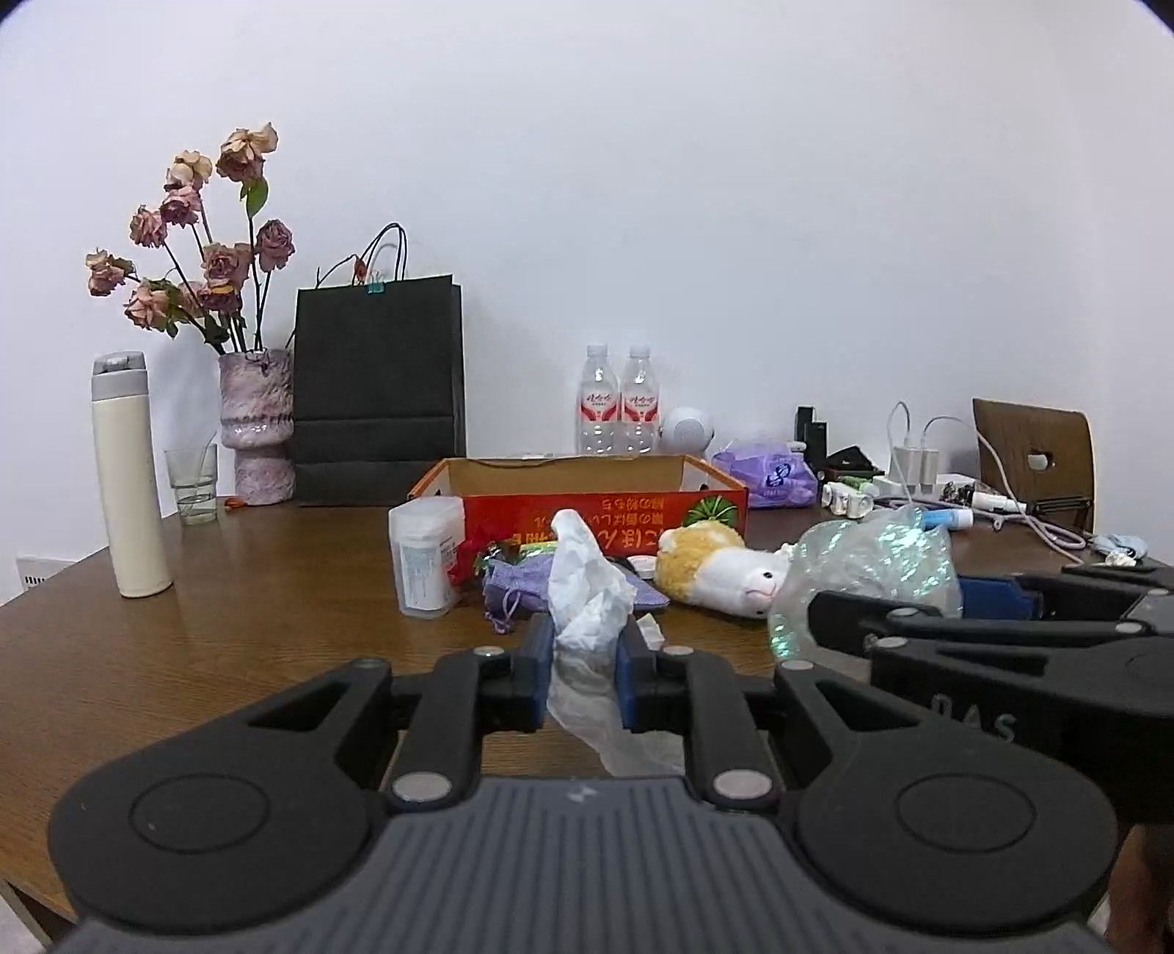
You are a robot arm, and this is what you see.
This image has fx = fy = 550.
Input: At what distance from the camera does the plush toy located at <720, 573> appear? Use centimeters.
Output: It's about 39.1 cm away.
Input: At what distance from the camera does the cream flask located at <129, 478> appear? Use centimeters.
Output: It's about 37.0 cm away.
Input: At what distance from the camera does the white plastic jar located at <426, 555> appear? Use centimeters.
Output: It's about 38.7 cm away.
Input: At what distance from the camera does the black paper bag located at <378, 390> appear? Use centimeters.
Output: It's about 72.6 cm away.
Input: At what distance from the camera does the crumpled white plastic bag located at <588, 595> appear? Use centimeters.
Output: It's about 13.7 cm away.
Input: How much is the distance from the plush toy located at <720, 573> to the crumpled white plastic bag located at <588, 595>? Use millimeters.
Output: They're about 274 mm apart.
